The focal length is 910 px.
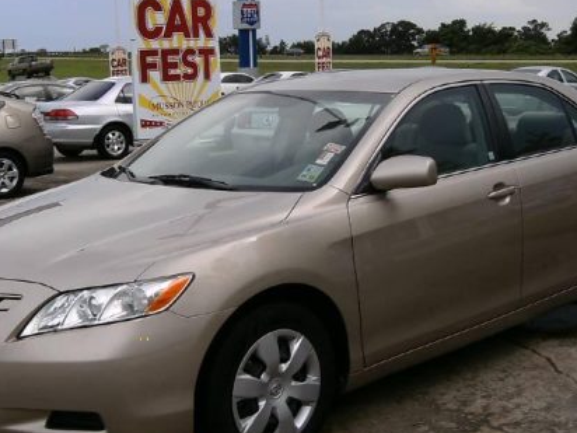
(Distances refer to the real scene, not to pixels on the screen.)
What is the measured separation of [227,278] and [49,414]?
80 cm

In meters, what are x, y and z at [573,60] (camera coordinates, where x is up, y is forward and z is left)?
(11.67, 67.58, -21.39)

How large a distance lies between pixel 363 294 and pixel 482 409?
908mm

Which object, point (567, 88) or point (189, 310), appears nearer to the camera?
point (189, 310)

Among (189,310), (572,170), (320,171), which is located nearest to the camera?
(189,310)

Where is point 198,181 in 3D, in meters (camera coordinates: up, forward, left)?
(0.16, 4.26, 0.42)

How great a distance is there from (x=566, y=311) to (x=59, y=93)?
18267 mm

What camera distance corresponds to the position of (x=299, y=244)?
3.66m

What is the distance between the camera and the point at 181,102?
35.9 ft

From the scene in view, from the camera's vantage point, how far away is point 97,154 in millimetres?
17850

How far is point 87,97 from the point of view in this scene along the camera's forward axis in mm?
16656

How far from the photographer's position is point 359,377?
3944 mm

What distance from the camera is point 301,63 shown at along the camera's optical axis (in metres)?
65.7

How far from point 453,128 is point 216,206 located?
1.40 metres

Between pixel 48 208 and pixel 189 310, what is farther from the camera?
pixel 48 208

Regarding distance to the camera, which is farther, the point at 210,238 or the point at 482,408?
the point at 482,408

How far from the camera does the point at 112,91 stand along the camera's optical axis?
54.8 ft

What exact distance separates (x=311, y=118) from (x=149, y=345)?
1632mm

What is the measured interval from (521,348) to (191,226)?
2.41 m

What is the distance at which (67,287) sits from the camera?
333 cm

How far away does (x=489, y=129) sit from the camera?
15.5ft

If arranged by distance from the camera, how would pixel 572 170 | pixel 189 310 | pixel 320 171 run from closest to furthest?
pixel 189 310 < pixel 320 171 < pixel 572 170

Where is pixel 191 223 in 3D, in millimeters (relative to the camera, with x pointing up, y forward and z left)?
(-28, 3685, 393)
